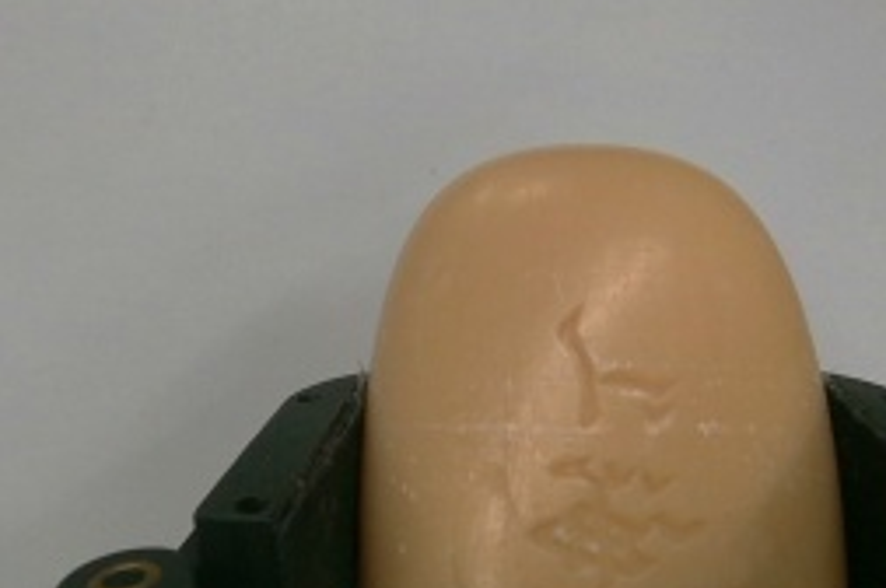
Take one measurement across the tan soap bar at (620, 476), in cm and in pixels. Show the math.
Actual size ≈ 5.3 cm
Endpoints: (365, 476), (835, 476)
Size in pixels = 835 - 365 = 470 px
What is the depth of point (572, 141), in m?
0.21
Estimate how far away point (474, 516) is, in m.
0.08
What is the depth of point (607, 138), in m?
0.21
